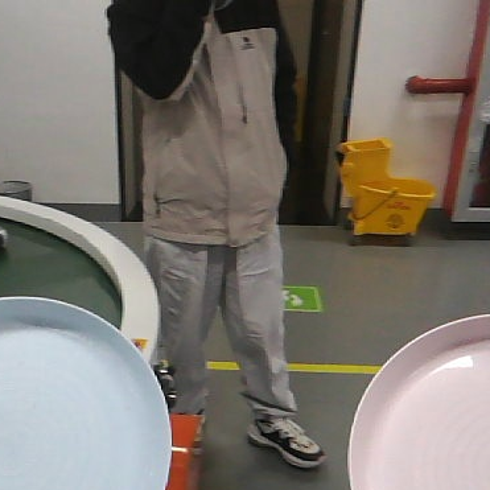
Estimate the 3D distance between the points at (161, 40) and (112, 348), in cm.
118.1
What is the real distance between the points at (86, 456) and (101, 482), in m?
0.018
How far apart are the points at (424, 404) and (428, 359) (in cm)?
2.9
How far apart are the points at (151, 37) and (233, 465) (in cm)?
120.5
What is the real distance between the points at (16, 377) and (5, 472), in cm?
5.8
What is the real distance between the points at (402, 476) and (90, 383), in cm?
19.8
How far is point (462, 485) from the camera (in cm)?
37.5
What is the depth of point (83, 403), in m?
0.404
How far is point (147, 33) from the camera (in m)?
1.449
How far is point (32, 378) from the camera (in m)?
0.405
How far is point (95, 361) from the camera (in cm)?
41.6
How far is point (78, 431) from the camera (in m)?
0.395
